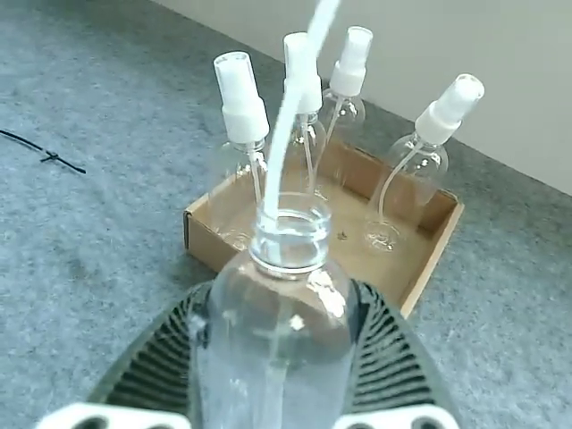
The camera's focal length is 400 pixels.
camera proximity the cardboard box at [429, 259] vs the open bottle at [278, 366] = the open bottle
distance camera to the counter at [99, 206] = 0.307 m
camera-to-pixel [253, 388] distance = 0.110 m
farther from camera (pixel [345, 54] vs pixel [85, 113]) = pixel [85, 113]
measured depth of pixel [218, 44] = 0.539 m
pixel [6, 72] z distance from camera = 0.410 m
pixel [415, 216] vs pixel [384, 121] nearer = pixel [415, 216]
